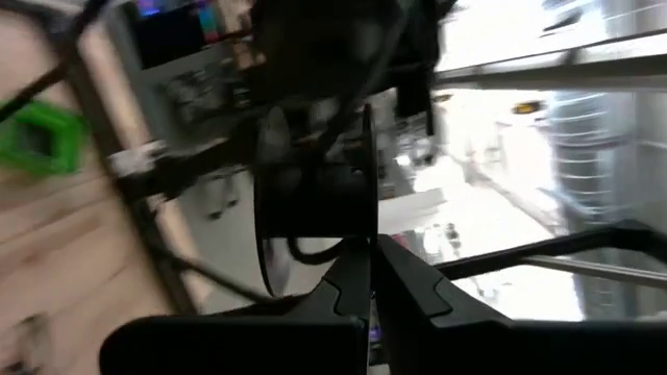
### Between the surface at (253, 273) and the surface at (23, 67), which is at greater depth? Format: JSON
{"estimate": "surface at (253, 273)"}

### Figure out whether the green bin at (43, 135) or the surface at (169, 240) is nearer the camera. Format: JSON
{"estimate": "green bin at (43, 135)"}

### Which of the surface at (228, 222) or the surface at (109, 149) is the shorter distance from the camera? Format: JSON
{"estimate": "surface at (109, 149)"}

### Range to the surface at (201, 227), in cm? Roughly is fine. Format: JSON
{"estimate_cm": 257}

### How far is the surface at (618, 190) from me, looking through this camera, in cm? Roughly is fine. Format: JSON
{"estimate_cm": 248}

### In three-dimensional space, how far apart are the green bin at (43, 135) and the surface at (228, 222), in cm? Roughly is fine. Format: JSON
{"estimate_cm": 250}

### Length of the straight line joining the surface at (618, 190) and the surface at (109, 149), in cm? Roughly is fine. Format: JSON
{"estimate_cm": 313}

